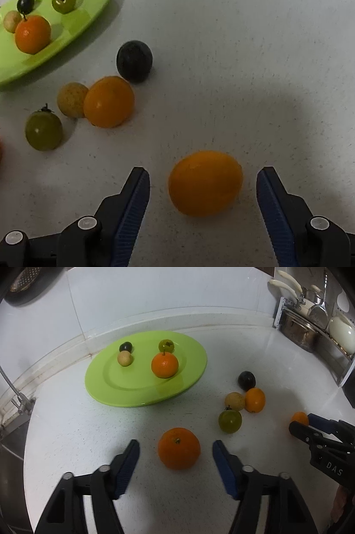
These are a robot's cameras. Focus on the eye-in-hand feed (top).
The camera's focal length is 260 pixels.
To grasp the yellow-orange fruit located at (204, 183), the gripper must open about 3.6 centimetres.
